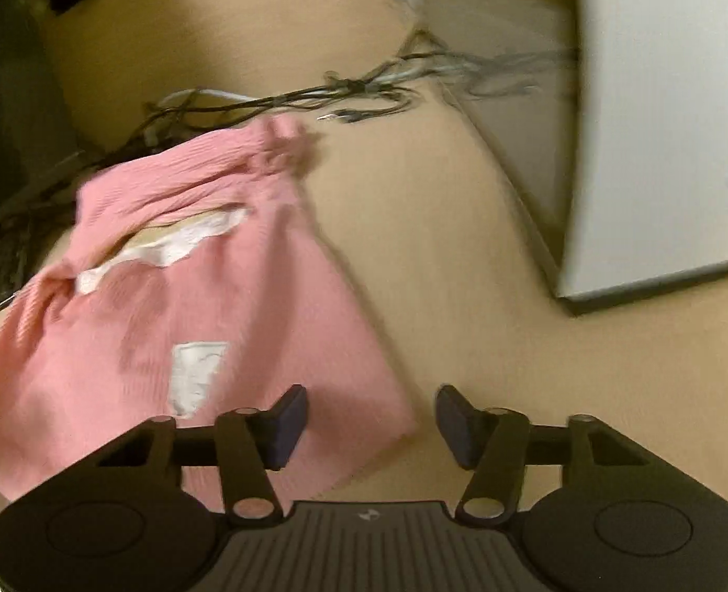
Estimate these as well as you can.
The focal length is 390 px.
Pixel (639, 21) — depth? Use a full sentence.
Pixel (639, 21) has a depth from the camera of 0.086 meters.
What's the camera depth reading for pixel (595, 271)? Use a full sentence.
The camera sees pixel (595, 271) at a depth of 0.173 meters.
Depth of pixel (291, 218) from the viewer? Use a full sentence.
Along the camera's viewing axis, pixel (291, 218) is 0.273 meters out.
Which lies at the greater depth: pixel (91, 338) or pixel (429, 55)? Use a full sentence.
Between pixel (91, 338) and pixel (429, 55), the more distant from the lens is pixel (429, 55).
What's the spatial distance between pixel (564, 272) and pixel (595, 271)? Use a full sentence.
From pixel (564, 272) to pixel (595, 271) it is 0.019 meters.
